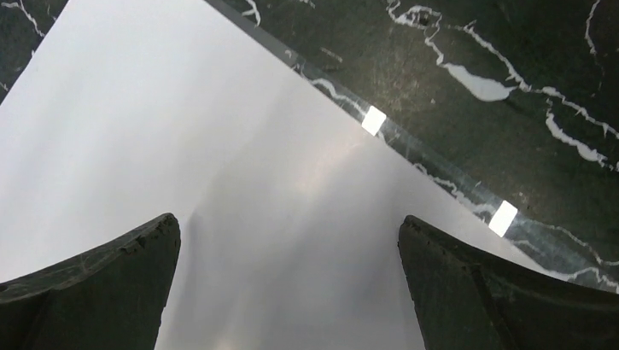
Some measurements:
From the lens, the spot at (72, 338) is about 76 millimetres away.
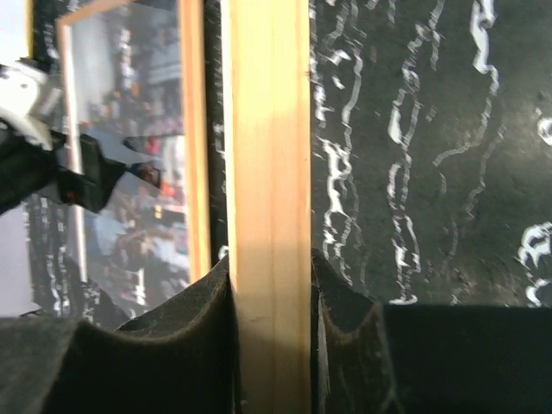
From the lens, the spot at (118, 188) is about 528 millimetres away.
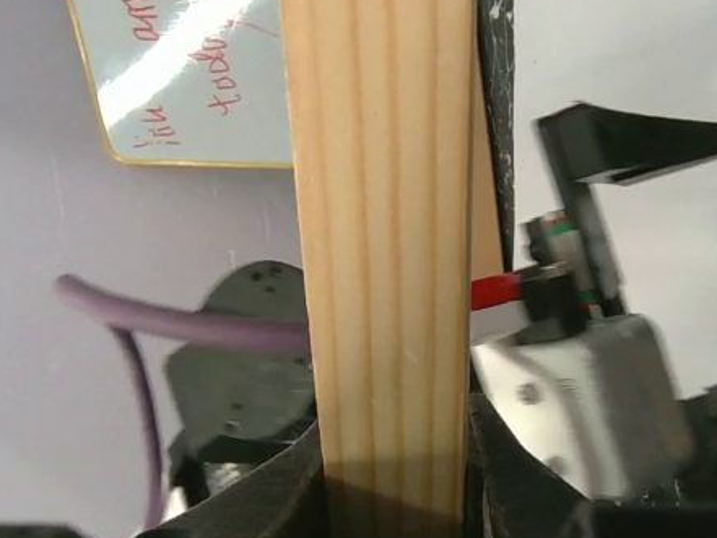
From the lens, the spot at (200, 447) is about 229 millimetres away.
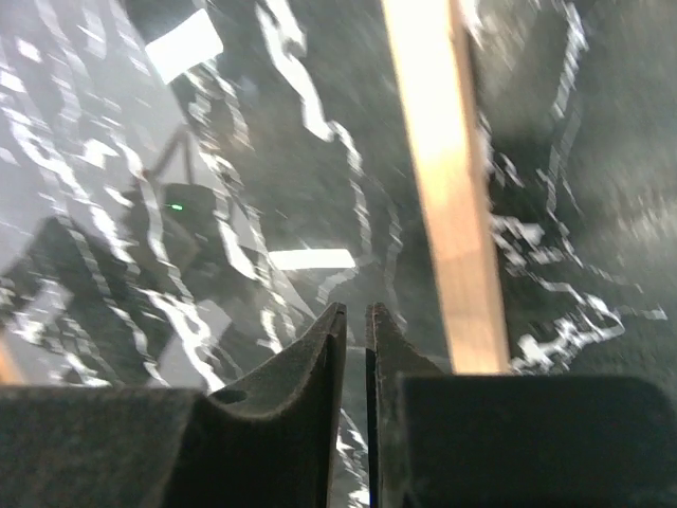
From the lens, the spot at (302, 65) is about 156 millimetres away.
